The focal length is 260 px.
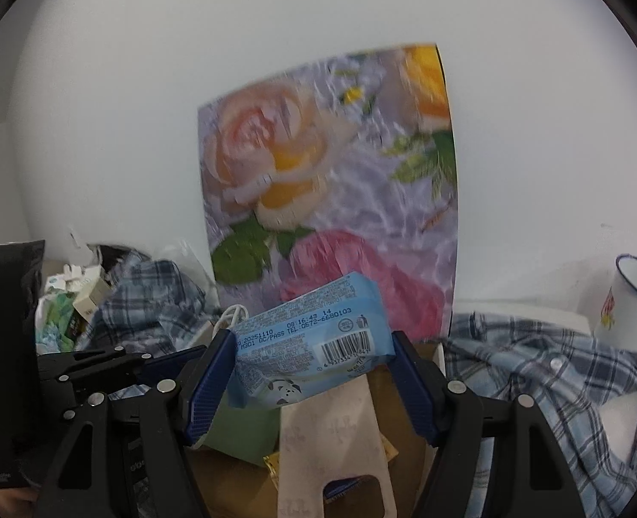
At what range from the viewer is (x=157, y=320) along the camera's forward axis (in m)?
0.30

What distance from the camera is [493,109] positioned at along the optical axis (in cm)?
18.8

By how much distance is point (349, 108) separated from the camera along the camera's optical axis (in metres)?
0.21

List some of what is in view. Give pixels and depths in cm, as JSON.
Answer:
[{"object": "pale phone case", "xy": [331, 450], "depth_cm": 13.9}, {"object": "blue wipes packet", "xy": [310, 343], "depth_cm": 9.9}, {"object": "green sheet", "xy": [246, 433], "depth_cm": 17.0}]

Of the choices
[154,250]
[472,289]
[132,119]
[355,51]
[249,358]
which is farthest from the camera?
[154,250]

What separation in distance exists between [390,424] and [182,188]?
0.41 metres

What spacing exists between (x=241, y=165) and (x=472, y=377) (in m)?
0.31

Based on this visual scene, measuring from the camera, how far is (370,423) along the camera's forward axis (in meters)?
0.15

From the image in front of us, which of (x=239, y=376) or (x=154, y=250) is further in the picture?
(x=154, y=250)

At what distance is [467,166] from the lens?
227 mm

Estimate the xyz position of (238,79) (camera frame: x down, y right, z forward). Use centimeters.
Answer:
(-22.2, -9.5, 25.7)

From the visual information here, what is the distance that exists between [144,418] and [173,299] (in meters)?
0.34

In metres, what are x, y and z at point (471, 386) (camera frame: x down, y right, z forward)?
(0.103, 0.127, 0.171)

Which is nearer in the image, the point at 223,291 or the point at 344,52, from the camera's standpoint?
the point at 344,52

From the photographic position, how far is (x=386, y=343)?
10.0 cm

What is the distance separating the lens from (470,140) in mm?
214

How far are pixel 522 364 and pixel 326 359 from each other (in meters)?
0.18

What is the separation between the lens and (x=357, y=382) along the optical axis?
0.19 m
